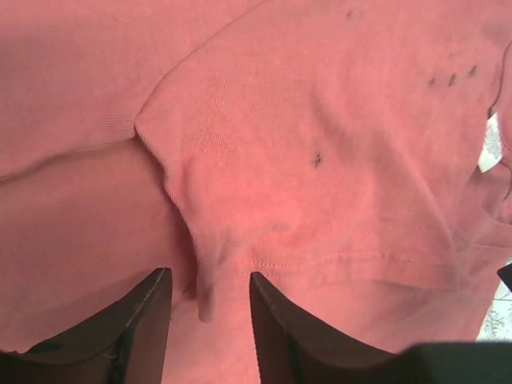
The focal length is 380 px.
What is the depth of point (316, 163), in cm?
17.7
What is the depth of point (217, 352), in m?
0.19
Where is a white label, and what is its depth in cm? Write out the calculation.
Position in the image: (490, 157)
Endpoints: (487, 170), (498, 123)
Size in pixels = √((498 - 487)² + (170 - 123)²) = 48 px
Actual size ≈ 2.8 cm
Depth = focal length × actual size / size in pixels = 380 × 2.8 / 48 = 22.2 cm
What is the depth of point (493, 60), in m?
0.20
